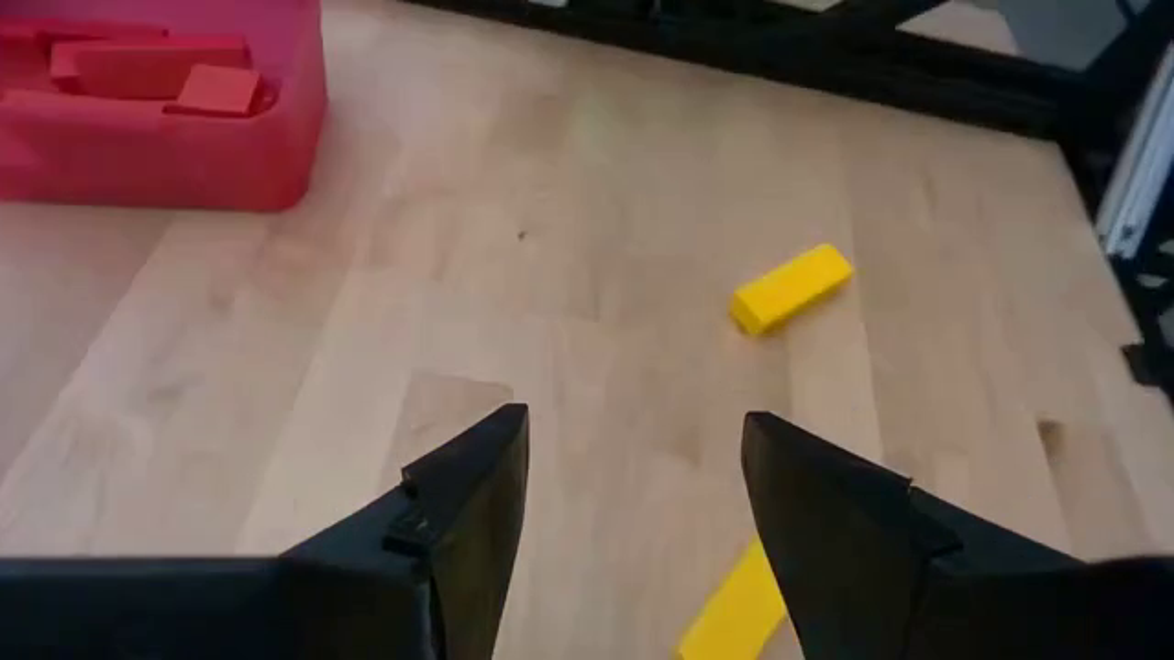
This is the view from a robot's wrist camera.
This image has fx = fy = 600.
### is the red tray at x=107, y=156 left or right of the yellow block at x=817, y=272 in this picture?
left

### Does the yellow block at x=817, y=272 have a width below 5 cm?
yes

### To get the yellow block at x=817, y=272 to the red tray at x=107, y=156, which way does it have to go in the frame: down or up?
up

